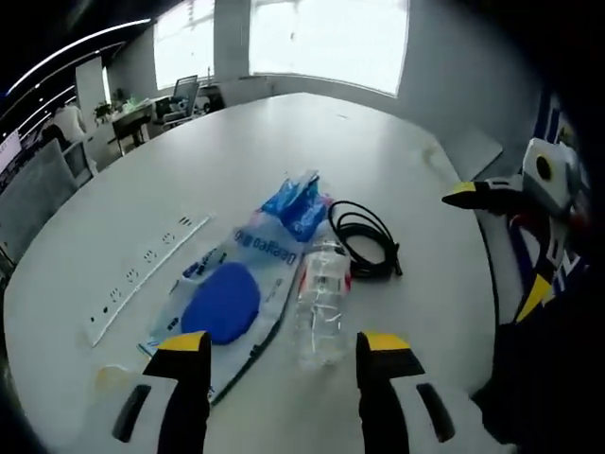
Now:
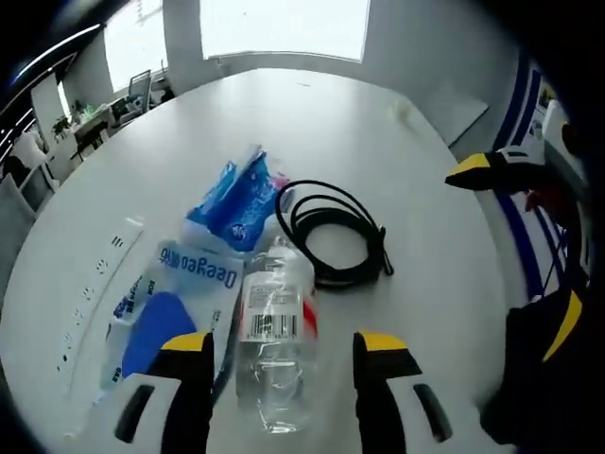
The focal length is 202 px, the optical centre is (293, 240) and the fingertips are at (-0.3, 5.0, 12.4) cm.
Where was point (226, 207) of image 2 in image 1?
[291, 210]
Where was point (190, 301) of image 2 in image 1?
[257, 271]
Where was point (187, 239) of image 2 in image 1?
[261, 227]
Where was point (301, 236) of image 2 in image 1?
[343, 238]
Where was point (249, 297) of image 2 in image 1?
[311, 265]
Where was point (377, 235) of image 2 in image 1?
[393, 247]
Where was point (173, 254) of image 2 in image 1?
[246, 236]
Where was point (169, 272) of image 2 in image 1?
[240, 249]
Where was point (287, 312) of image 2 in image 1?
[335, 276]
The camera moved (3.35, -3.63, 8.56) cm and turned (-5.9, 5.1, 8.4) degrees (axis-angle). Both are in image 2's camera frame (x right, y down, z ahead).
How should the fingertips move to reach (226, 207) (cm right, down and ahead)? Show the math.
Match in image 1: (291, 210)
Lens distortion: too large to triangulate
Depth by eye ~ 19.9 cm
Right of the camera ~ -6.9 cm
Down from the camera ~ -3.4 cm
From the fingertips = (right, down, depth) - fingertips = (-6.9, -3.4, 19.9) - (-0.3, 5.0, 12.4) = (-6.6, -8.4, 7.5) cm
If I closed now, would that point be between the fingertips? no
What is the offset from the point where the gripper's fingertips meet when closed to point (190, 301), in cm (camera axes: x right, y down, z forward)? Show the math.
Match in image 1: (257, 271)
Lens distortion: too large to triangulate
Depth by eye ~ 17.4 cm
Right of the camera ~ -10.1 cm
Down from the camera ~ 6.0 cm
From the fingertips = (right, down, depth) - fingertips = (-10.1, 6.0, 17.4) - (-0.3, 5.0, 12.4) = (-9.8, 1.0, 5.0) cm
If I closed now, would that point be between the fingertips? no
